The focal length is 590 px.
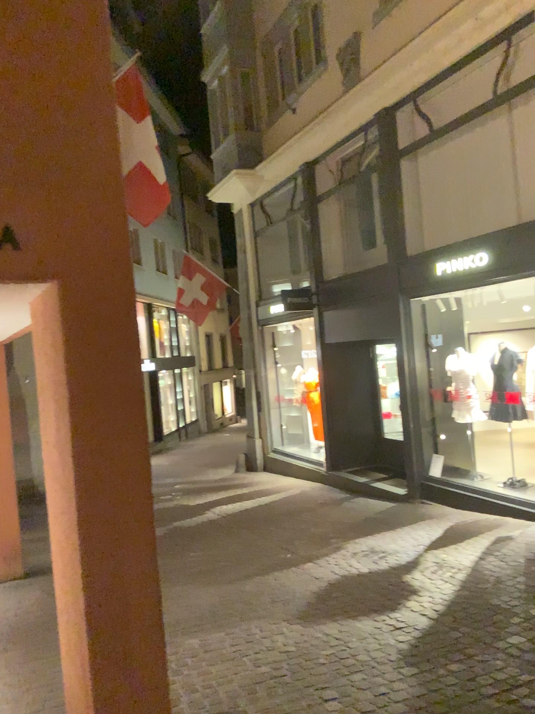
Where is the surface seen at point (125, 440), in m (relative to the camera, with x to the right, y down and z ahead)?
(-0.54, 0.35, 2.28)

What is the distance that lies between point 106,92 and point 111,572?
184cm

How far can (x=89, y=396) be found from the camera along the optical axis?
2.25m

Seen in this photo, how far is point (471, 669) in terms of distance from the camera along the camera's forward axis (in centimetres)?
335

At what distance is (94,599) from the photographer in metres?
2.20

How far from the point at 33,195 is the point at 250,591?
390 centimetres

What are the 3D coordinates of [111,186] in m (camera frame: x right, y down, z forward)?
(-0.60, -0.63, 2.31)

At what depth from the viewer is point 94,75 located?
2.29 meters

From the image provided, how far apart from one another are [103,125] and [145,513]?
1512mm

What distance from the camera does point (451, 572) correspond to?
491cm

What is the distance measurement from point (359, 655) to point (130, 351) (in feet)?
8.31

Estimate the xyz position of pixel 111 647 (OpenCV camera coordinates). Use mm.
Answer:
(-583, 1120, 2234)

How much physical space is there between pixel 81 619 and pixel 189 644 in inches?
82.1

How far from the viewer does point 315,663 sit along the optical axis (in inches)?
141

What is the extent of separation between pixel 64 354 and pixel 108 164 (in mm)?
755

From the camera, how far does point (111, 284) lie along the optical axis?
7.48ft

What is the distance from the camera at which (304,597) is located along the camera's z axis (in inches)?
186

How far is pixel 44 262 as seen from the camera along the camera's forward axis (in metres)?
2.18
